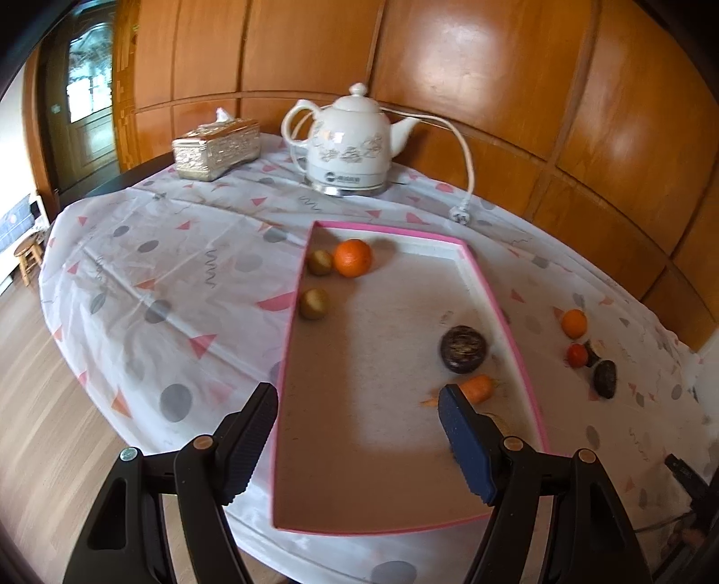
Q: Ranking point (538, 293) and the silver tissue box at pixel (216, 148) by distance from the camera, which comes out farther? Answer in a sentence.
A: My answer is the silver tissue box at pixel (216, 148).
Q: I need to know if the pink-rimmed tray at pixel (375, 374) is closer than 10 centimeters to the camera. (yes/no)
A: No
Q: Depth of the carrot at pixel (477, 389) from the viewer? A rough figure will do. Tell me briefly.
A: About 19 centimeters.
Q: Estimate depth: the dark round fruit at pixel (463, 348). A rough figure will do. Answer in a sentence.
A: It's 21 centimeters away.
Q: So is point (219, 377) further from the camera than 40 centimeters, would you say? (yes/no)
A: No
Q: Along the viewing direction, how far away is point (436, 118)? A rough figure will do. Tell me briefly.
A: 39 centimeters, roughly.
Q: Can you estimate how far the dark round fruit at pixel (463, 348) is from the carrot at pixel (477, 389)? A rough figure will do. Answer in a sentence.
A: I'd say 4 centimeters.
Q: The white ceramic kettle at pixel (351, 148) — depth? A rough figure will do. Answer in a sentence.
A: I'd estimate 37 centimeters.
